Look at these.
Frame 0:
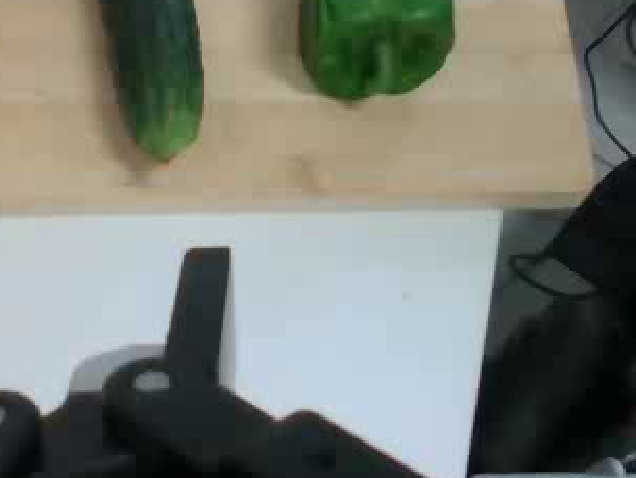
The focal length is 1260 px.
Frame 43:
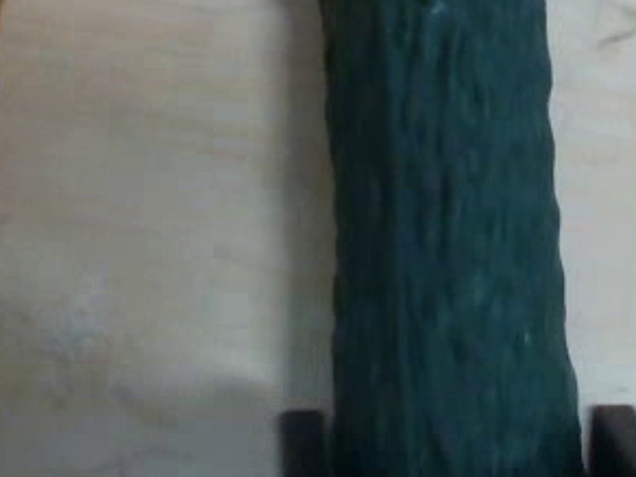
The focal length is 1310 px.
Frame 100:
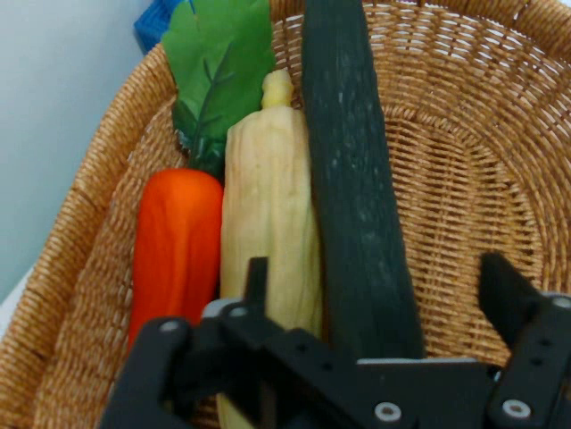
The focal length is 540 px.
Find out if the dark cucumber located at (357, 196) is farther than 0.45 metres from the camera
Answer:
nope
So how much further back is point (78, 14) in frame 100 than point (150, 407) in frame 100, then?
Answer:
approximately 0.369 metres
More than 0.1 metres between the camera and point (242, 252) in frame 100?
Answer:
yep
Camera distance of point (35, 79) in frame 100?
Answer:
approximately 0.455 metres
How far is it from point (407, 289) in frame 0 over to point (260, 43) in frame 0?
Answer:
approximately 0.131 metres
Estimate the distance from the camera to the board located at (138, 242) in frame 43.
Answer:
approximately 0.226 metres
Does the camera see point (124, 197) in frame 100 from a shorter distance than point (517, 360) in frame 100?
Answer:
nope
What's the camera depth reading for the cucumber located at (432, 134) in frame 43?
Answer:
approximately 0.195 metres
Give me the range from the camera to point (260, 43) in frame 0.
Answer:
approximately 0.569 metres
